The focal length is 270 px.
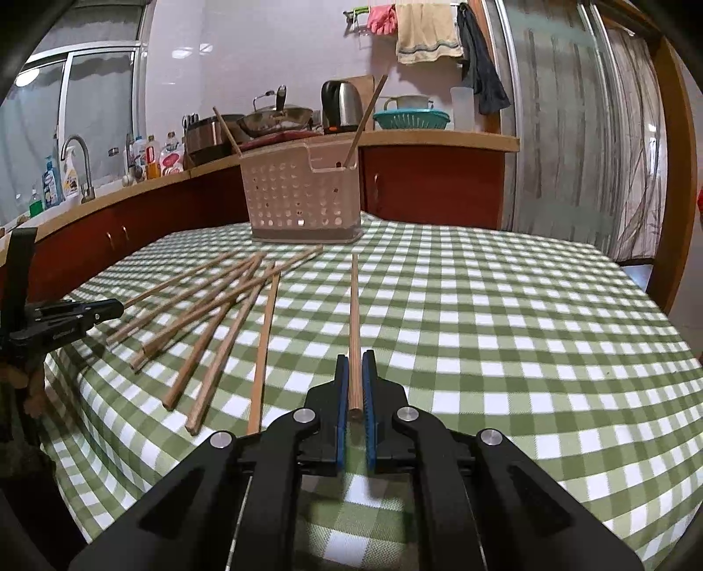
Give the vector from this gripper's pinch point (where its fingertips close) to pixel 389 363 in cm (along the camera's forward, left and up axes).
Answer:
(3.4, -2.1, -0.5)

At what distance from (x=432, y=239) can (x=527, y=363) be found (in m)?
0.263

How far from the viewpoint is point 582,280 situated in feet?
0.795

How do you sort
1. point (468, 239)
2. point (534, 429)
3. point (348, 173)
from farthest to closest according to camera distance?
point (468, 239)
point (348, 173)
point (534, 429)

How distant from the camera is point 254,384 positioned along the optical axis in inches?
5.89

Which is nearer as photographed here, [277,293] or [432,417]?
[432,417]

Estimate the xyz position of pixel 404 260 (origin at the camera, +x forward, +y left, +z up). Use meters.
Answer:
(0.309, -0.059, 0.042)

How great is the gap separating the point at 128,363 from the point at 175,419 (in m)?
0.100

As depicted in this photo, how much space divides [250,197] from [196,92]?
172.0 centimetres

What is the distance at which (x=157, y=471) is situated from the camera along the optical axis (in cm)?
9.0

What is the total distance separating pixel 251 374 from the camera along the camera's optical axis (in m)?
0.162

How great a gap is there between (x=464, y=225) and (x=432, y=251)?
0.408 m

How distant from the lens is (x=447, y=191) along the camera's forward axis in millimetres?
636

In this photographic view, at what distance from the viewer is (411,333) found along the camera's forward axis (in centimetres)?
18.9

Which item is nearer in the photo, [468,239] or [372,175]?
[468,239]

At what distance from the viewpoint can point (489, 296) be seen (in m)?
0.225

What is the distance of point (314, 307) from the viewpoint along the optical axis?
0.232 m

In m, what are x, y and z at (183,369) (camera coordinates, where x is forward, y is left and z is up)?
(0.156, 0.118, -0.051)

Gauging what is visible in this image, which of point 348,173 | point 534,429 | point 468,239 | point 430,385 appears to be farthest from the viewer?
point 468,239

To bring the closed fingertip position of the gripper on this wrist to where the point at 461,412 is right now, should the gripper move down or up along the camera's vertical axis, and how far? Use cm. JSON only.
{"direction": "down", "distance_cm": 2.5}

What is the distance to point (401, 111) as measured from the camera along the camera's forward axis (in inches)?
30.46

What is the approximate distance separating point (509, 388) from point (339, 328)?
127 mm

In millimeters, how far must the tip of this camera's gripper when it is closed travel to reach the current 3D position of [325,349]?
55

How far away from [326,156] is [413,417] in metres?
0.390

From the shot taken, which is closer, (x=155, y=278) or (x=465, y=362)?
(x=465, y=362)

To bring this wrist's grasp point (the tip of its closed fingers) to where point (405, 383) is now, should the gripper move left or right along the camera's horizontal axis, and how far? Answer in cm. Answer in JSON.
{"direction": "right", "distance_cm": 2.9}

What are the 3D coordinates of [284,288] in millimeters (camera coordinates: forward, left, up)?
(269, 71, 8)
